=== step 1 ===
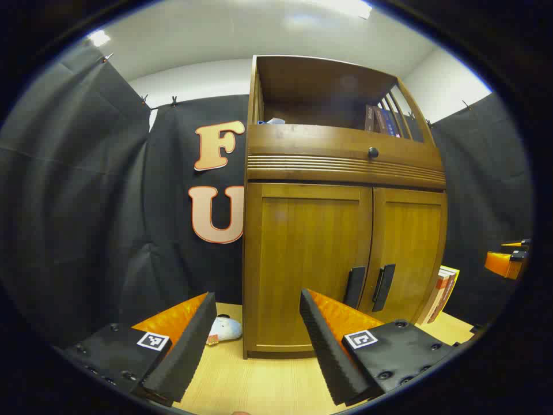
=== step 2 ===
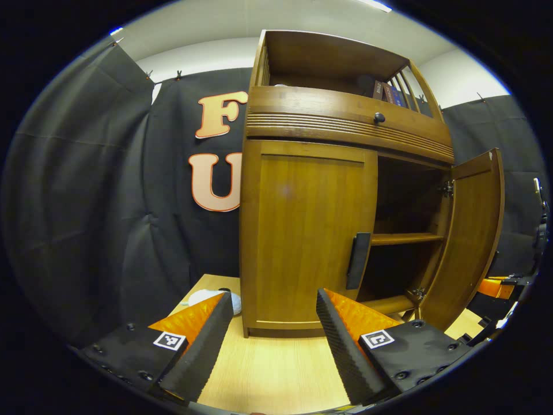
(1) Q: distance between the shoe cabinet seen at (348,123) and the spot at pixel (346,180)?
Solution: 78 mm
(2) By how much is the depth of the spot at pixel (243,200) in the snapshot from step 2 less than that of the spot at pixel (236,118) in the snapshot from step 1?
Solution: 351 mm
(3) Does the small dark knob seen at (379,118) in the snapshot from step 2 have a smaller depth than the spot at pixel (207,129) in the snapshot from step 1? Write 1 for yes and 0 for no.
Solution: 1
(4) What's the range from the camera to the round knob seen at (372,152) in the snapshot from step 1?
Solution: 209 mm
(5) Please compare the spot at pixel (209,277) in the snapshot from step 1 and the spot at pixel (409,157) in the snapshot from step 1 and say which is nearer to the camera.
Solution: The spot at pixel (409,157) in the snapshot from step 1
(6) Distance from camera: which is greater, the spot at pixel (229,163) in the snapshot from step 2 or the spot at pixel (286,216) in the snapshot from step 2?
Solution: The spot at pixel (229,163) in the snapshot from step 2
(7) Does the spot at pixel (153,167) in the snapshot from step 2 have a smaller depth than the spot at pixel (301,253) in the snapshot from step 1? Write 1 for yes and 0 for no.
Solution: 0
